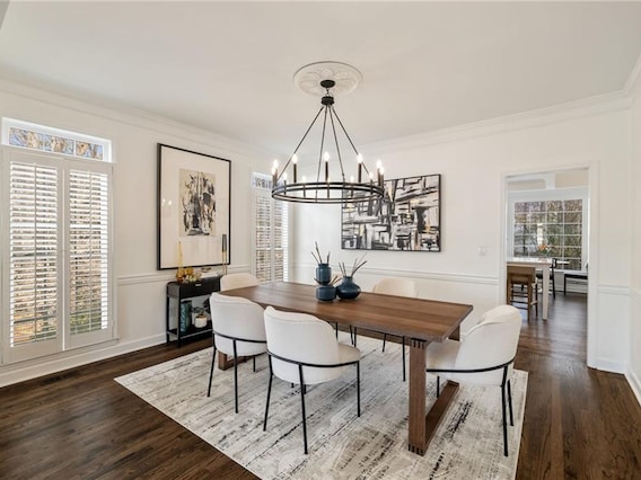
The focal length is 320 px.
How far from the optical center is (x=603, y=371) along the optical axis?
3184mm

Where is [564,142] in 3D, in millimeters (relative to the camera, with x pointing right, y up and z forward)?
(2611, 1044, 3457)

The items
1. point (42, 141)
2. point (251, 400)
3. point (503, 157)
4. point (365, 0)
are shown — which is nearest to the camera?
point (365, 0)

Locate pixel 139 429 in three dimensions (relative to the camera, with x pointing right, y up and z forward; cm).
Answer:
(-125, -131, 223)

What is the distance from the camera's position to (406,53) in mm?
2416

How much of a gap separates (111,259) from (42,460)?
199 centimetres

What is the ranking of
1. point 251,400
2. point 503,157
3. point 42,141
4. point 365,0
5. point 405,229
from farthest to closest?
1. point 405,229
2. point 503,157
3. point 42,141
4. point 251,400
5. point 365,0

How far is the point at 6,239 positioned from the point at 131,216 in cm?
107

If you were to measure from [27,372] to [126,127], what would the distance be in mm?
2613

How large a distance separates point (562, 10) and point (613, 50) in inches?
31.7

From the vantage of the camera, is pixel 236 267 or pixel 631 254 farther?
pixel 236 267

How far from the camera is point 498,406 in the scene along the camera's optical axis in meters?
2.50

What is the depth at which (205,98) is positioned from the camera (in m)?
3.27

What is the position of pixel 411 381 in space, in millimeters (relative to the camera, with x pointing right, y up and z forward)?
(558, -871, 1990)

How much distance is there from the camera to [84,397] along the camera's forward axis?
2674 mm

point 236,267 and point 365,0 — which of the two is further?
point 236,267

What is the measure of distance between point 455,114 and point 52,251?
14.4 feet

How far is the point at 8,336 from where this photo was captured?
113 inches

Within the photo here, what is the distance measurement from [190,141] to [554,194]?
8.47 meters

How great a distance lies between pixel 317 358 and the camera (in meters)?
2.02

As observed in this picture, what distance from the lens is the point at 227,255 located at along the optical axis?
4648mm

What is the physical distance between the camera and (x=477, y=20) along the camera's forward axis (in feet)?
6.75

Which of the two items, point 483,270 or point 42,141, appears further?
point 483,270
